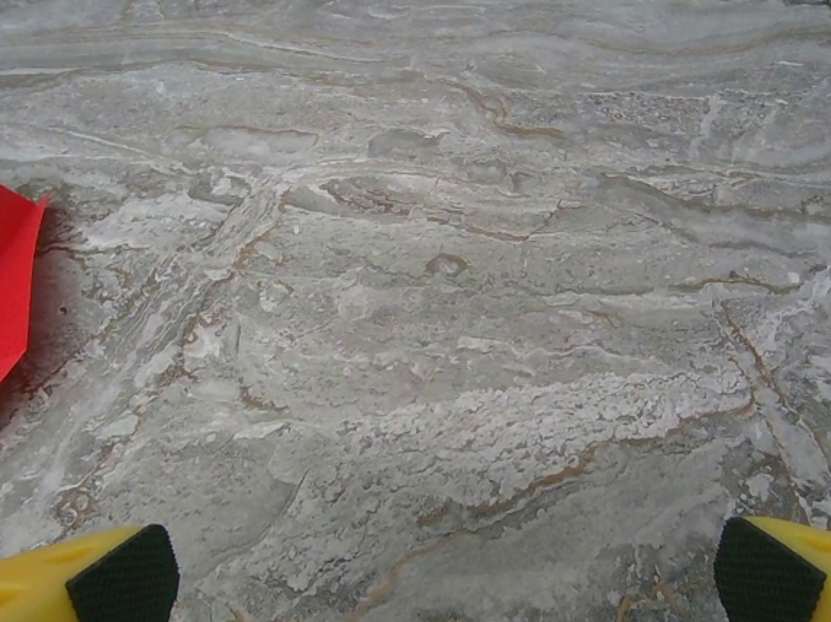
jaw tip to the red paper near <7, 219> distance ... 21.8 cm
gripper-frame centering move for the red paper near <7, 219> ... left by 16.4 cm, up by 2.1 cm
